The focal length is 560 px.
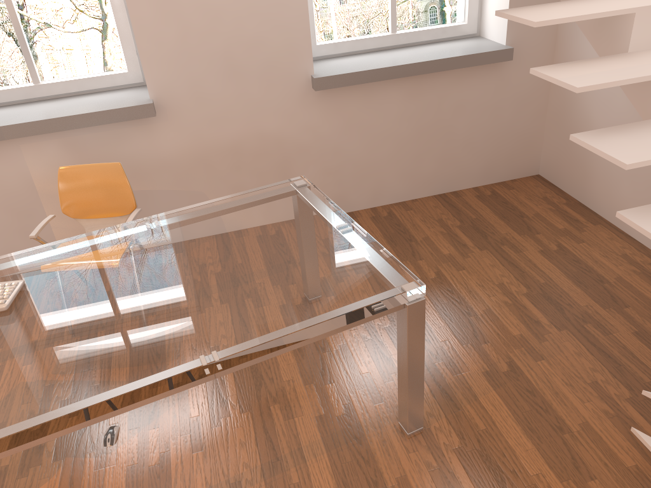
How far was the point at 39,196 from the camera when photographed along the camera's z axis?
340 cm

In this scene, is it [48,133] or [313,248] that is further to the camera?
[48,133]

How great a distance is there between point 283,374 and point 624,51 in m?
2.06

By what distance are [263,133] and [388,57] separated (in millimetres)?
962

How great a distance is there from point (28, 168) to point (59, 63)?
211 centimetres

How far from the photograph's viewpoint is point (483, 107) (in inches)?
153

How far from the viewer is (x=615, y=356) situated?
263cm

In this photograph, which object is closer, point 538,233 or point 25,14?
point 538,233

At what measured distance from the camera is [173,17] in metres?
3.11

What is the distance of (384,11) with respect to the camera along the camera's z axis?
5.48m

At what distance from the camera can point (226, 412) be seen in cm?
252

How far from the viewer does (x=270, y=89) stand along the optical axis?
3.45m

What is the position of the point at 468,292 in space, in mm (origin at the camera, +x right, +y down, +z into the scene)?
(791, 270, 3126)

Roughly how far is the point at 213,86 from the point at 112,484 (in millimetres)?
2198

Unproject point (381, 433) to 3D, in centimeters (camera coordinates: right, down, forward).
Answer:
(23, 79, 236)

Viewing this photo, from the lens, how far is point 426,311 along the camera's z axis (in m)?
3.02

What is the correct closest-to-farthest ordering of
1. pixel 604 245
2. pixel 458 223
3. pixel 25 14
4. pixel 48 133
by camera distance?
pixel 48 133
pixel 604 245
pixel 458 223
pixel 25 14

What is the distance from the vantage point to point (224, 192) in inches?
146

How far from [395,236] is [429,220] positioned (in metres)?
0.30

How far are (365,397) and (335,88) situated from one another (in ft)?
6.22

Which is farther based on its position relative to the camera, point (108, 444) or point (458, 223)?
point (458, 223)

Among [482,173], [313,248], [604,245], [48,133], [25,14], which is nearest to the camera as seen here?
[313,248]

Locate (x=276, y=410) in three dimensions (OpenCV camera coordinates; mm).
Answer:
(-220, 741, 2513)
